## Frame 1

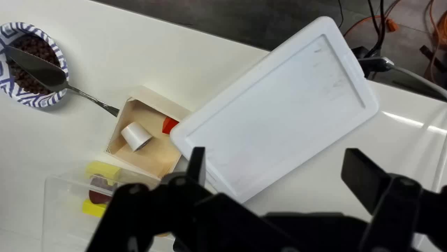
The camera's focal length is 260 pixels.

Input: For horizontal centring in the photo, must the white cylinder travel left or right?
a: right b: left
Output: a: right
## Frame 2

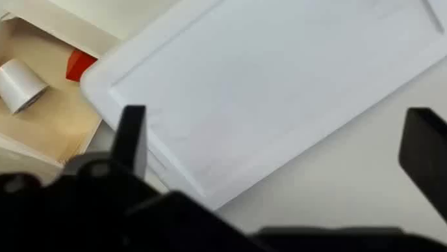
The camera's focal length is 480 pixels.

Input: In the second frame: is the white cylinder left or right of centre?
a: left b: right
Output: a: left
